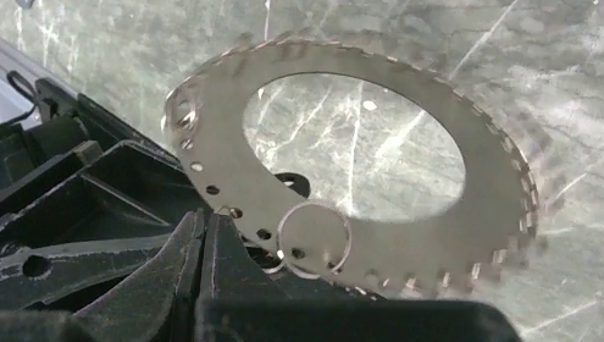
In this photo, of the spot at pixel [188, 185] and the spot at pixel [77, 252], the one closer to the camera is the spot at pixel [77, 252].
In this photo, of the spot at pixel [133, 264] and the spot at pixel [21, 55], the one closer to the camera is the spot at pixel [133, 264].
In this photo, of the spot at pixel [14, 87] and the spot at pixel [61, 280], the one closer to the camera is the spot at pixel [61, 280].
